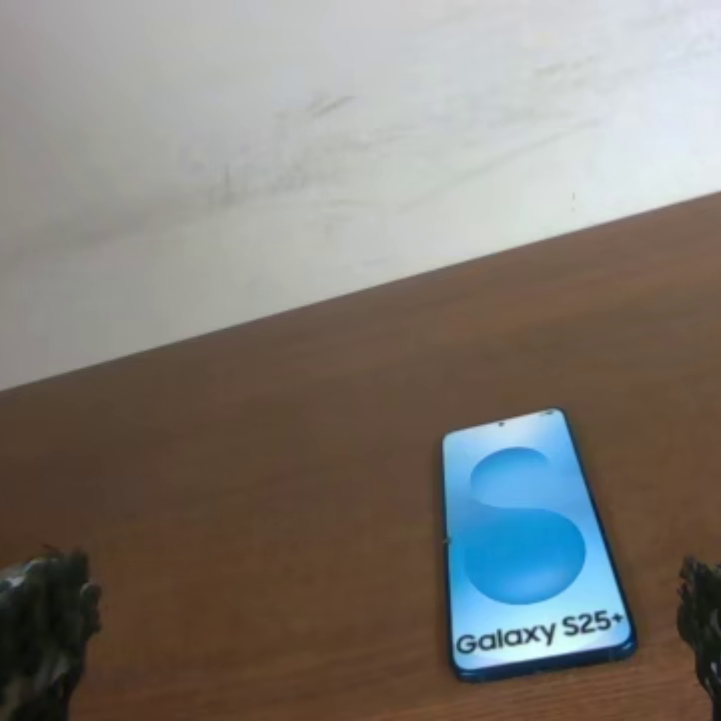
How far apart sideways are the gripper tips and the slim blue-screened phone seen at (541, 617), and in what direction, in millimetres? Right 59 mm
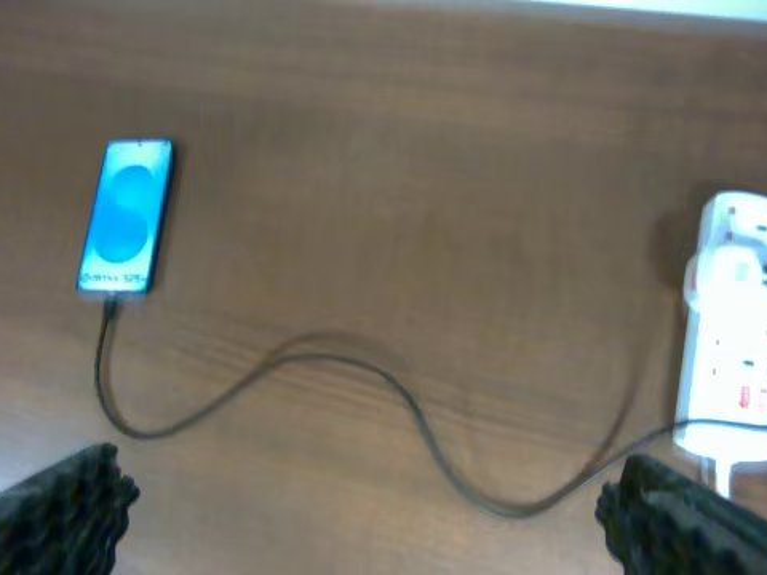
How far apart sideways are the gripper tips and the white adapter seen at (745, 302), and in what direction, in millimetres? Right 261 mm
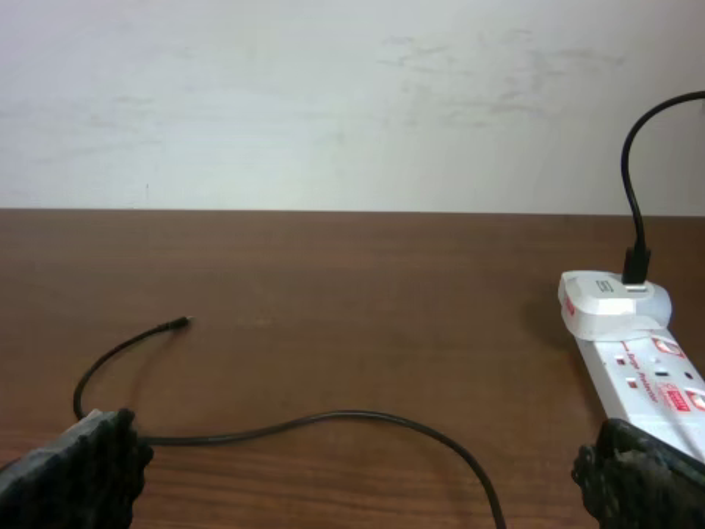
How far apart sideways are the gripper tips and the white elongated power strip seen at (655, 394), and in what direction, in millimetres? Right 181 mm
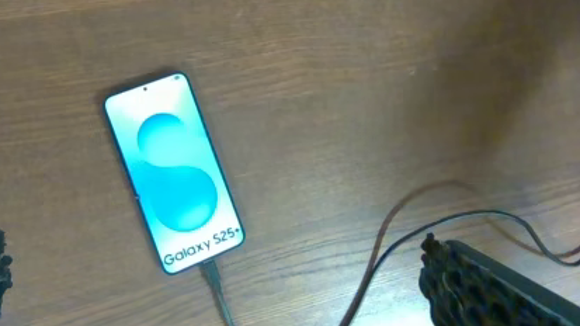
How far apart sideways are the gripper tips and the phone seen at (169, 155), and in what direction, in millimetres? Left 46 mm
